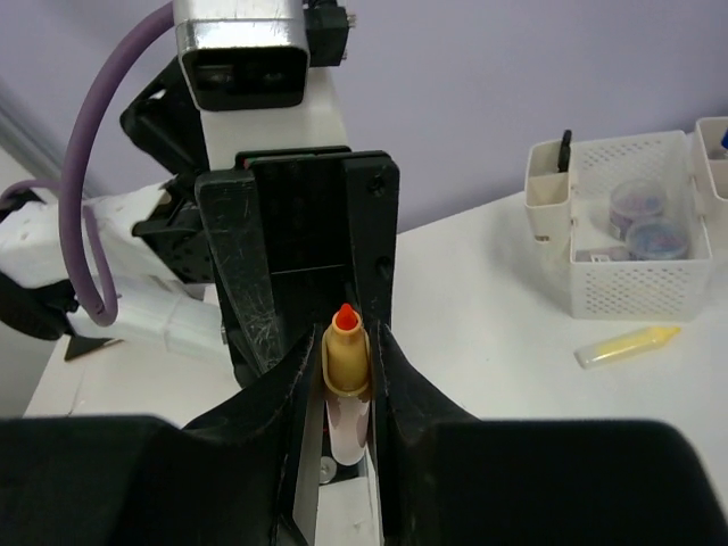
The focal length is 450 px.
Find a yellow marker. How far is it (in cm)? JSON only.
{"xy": [651, 338], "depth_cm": 46.6}
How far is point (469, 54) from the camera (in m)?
0.546
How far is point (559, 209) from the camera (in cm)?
44.6
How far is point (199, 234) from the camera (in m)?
0.288
